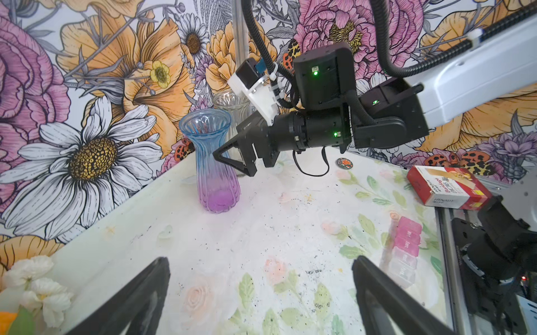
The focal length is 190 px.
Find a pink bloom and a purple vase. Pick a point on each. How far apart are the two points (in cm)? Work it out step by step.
Pink bloom: pixel (275, 267), depth ≈ 37.8 cm
Purple vase: pixel (204, 126), depth ≈ 39.0 cm
Gap across the image ≈ 30.3 cm
Depth gap = 39.0 − 37.8 = 1.2 cm
Distance = √(gap across the image² + depth gap²) = √(30.3² + 1.2²) = 30.3 cm
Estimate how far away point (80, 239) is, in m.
0.43
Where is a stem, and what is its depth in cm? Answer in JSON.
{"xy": [45, 19], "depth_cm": 32.1}
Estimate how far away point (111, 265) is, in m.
0.39
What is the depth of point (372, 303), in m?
0.08
